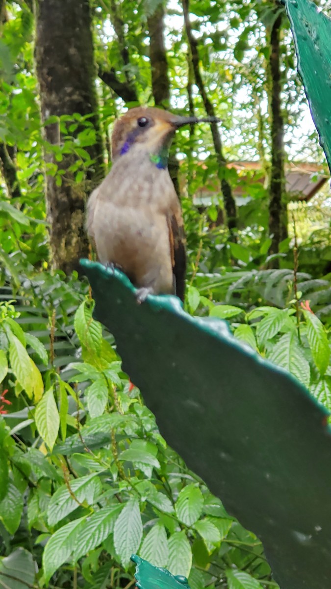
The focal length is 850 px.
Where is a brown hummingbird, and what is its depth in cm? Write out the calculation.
Pixel: (141, 205)
Edge pixels: (140, 106), (141, 301)
Apparent size = √((141 - 140)² + (301 - 106)²) = 195 px
True size ≈ 6.8 cm
Depth = focal length · true size / apparent size = 850 · 6.8 / 195 = 29.6 cm
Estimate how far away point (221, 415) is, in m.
0.24
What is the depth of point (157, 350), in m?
0.26
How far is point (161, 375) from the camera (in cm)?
25.6
